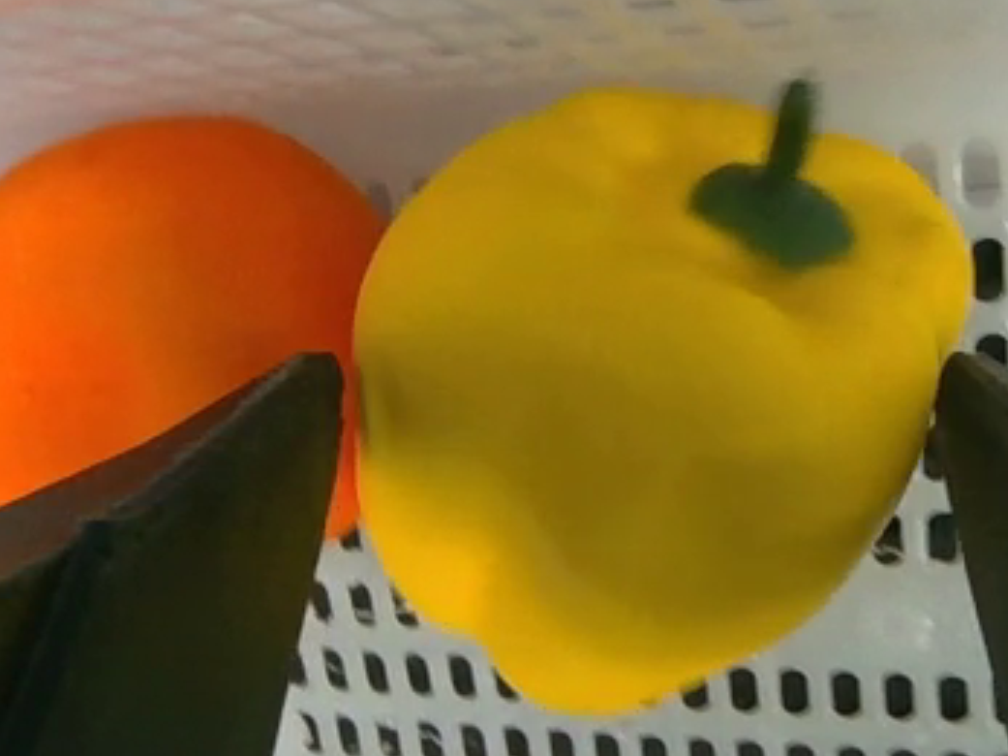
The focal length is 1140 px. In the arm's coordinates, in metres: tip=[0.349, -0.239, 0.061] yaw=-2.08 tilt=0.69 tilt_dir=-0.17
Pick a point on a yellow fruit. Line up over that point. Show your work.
Yellow fruit: at (643, 376)
Going straight down, the gripper lands at: (637, 387)
Gap right in the picture ≈ 0.006 m
Gap up in the picture ≈ 0.008 m
Picture right, in the arm's axes = (cos(yaw), sin(yaw)) = (cos(-2.08), sin(-2.08)) = (-0.487, -0.873)
Picture up, in the arm's axes = (-sin(yaw), cos(yaw)) = (0.873, -0.487)
Move = gap right * picture right + gap up * picture up = 0.006 * (-0.487, -0.873) + 0.008 * (0.873, -0.487) = (0.004, -0.009) m
Goal = tip + move = (0.349, -0.239) + (0.004, -0.009) = (0.353, -0.248) m
Distance to move = sqrt(0.004^2 + (-0.009)^2) = 0.010 m
Lined up before the move (within 0.02 m)? 0.010 < 0.02, so yes
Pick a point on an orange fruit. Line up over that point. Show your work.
Orange fruit: at (132, 300)
Going straight down, the gripper lands at: (637, 387)
Gap right in the picture ≈ -0.068 m
Gap up in the picture ≈ 0.010 m
Picture right, in the arm's axes = (cos(yaw), sin(yaw)) = (cos(-2.08), sin(-2.08)) = (-0.487, -0.873)
Picture up, in the arm's axes = (-sin(yaw), cos(yaw)) = (0.873, -0.487)
Move = gap right * picture right + gap up * picture up = -0.068 * (-0.487, -0.873) + 0.010 * (0.873, -0.487) = (0.042, 0.054) m
Goal = tip + move = (0.349, -0.239) + (0.042, 0.054) = (0.391, -0.185) m
Distance to move = sqrt(0.042^2 + 0.054^2) = 0.068 m
Lined up before the move (within 0.02 m)? 0.068 >= 0.02, so no
